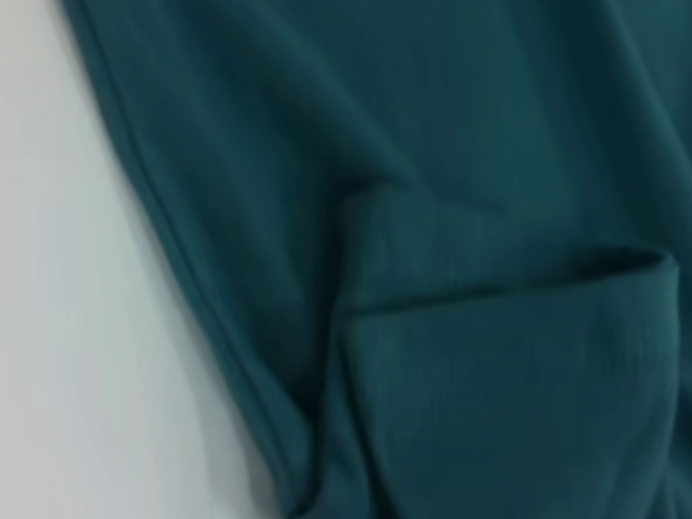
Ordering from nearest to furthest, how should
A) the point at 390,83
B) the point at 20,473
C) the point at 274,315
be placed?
the point at 20,473 → the point at 274,315 → the point at 390,83

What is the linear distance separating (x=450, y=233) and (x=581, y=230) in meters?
0.06

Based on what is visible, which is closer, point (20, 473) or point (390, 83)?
point (20, 473)

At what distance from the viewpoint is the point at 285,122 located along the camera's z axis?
0.20 m

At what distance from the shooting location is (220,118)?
0.634ft

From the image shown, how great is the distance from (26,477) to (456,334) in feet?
0.30

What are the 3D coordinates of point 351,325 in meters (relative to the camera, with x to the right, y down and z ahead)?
(0.001, 0.014, 0.190)

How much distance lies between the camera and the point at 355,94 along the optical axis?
219mm

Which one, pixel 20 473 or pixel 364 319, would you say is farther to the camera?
pixel 364 319

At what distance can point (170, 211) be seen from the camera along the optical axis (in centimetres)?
18.3

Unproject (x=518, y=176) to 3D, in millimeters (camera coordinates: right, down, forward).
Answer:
(45, -22, 245)

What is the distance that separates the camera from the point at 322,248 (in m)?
0.20

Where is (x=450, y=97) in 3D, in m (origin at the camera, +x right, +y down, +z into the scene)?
(0.027, -0.042, 0.238)

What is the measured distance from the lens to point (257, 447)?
0.18m

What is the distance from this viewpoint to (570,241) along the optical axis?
9.65 inches

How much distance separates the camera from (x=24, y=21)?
179 millimetres

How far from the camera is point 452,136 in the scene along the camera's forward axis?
23.5 centimetres

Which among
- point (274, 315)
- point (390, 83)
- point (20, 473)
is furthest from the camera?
point (390, 83)

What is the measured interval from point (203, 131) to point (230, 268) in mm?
29

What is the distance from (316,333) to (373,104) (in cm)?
6.2

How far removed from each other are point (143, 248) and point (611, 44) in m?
0.15

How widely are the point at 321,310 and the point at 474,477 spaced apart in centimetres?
4.8
